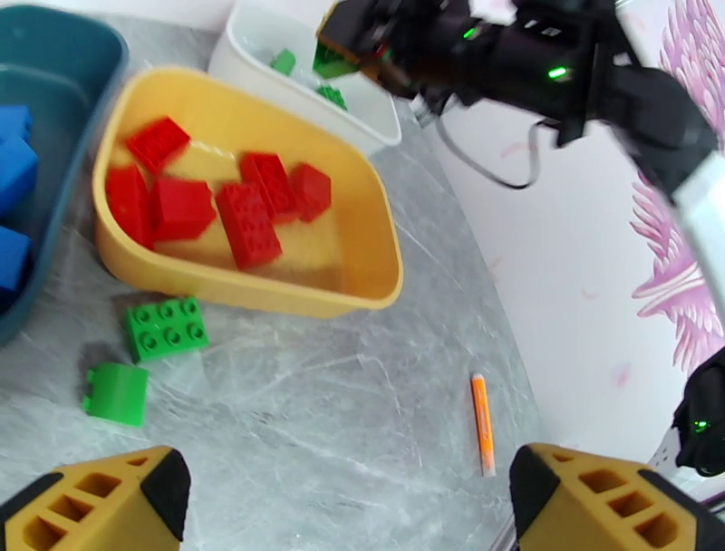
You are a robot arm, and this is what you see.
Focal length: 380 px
Along the viewing direction, how far away is the surface at [85, 397]? -> That's 15.9 centimetres.
Which one's further back, the surface at [632, 193] or the surface at [363, 473]? -> the surface at [632, 193]
What distance is the surface at [638, 82] from the camera at? -> Roughly 12.8 centimetres from the viewpoint.
Camera-to-surface at [503, 372] range? -> About 53.7 centimetres from the camera.
What's the z-distance of the surface at [383, 195] from the camera? -> Close to 34.1 centimetres.
The surface at [539, 322] — depth? -> It's about 63.1 centimetres away.
